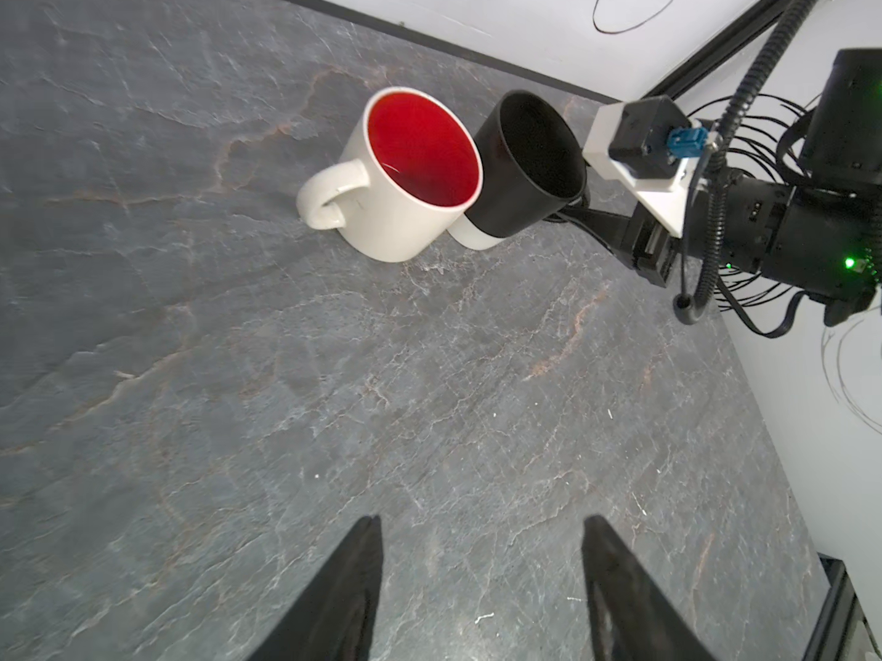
**Question:** What depth does the camera see the speckled cream mug at? [cm]
**Answer:** I'd say 23.5 centimeters.

**Question:** how far left or right do the fingers have to go to be in line with the speckled cream mug
[cm]
**Answer:** It comes to 5.7 centimeters to the left.

**Question:** How big a vertical shift, in the gripper's frame, aims the gripper at the speckled cream mug? [cm]
**Answer:** Jog 4.2 centimeters up.

